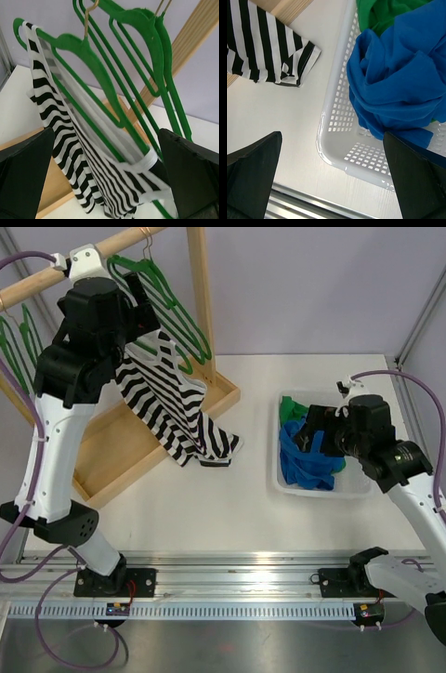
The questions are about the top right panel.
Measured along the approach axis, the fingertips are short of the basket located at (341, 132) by 4 inches.
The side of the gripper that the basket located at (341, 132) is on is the right.
